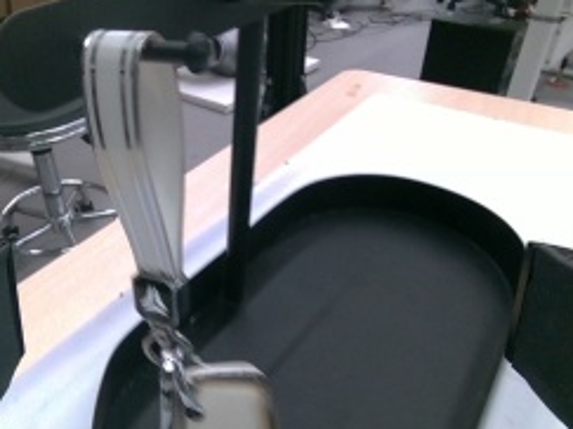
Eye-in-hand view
[INFO] the spot at (295, 222) camera range: 36.8 cm
[INFO] Euclidean the spot at (352, 50)–the spot at (281, 359): 282.4 cm
[INFO] farther item, the spot at (281, 359) vs the spot at (211, 17): the spot at (281, 359)
[INFO] the spot at (404, 81) vs the spot at (281, 60) closest: the spot at (404, 81)
[INFO] the spot at (135, 3) distance from lens: 13.9 cm
[INFO] camera range to the spot at (352, 50): 290.3 cm
[INFO] the spot at (295, 222) distance from the spot at (135, 3): 24.3 cm
[INFO] spatial distance the spot at (404, 81) to the spot at (281, 60): 84.5 cm
